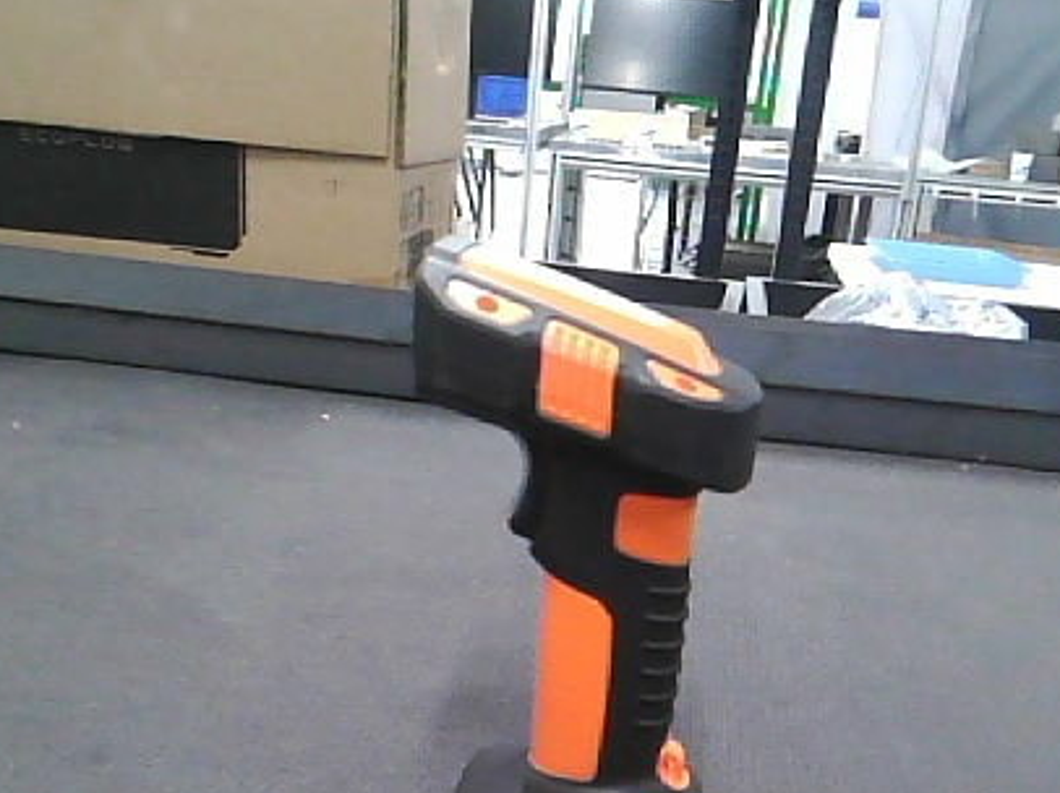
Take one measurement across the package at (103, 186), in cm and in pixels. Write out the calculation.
True span ≈ 8.5 cm
Edges: (97, 251), (108, 134)
Span in the image = √((108 - 97)² + (251 - 134)²) = 118 px
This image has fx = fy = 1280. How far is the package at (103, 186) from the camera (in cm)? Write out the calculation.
Depth = focal length × true span / span in the image = 1280 × 8.5 / 118 = 92.2 cm
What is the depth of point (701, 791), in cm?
46.2
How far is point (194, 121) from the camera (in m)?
0.925
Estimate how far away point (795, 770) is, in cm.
48.0
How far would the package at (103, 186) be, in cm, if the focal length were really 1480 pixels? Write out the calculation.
Depth = focal length × true span / span in the image = 1480 × 8.5 / 118 = 106.6 cm
